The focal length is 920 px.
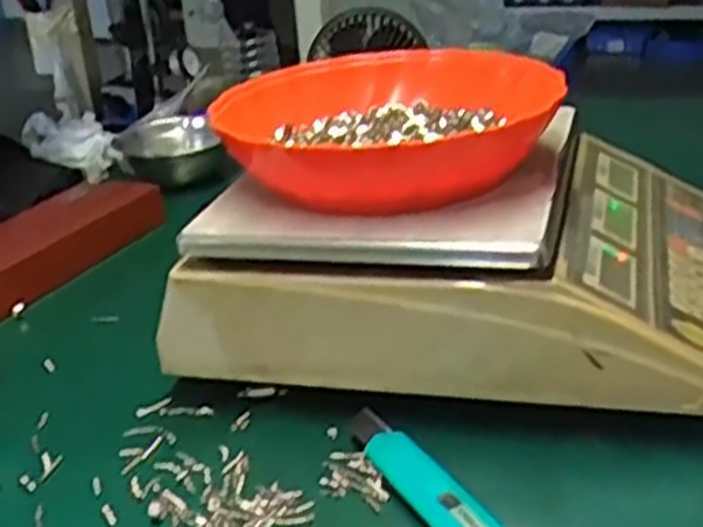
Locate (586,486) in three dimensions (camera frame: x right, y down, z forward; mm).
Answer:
(119, 114, 466)

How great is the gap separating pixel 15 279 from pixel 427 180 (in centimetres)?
38.1

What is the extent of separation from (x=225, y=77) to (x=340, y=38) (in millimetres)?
168

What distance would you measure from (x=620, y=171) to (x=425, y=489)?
299 millimetres

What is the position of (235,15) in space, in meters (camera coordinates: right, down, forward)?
(-0.137, -0.291, 1.077)

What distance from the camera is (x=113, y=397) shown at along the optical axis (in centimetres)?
58.0

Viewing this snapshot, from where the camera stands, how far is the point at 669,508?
445 mm

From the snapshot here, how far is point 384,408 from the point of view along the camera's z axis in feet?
1.691

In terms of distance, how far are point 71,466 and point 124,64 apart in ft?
2.475

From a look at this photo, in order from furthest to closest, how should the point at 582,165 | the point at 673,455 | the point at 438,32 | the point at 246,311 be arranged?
the point at 438,32 → the point at 582,165 → the point at 246,311 → the point at 673,455

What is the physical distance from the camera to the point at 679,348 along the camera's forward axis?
46.6cm

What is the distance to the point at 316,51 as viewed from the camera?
1.005m

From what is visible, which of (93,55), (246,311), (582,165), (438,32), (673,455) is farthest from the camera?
(438,32)

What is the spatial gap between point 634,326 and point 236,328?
217mm

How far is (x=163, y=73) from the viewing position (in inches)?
45.22

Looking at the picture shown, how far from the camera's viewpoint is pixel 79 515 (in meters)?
0.478

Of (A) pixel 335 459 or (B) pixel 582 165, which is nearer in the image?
(A) pixel 335 459

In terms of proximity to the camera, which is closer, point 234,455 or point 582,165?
point 234,455

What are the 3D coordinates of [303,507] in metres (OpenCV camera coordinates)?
(-0.024, 0.123, 0.464)

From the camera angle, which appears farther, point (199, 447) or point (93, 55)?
point (93, 55)

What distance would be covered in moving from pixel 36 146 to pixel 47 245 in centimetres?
28.9

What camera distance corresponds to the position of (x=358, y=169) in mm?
475

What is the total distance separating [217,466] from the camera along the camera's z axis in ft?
1.651
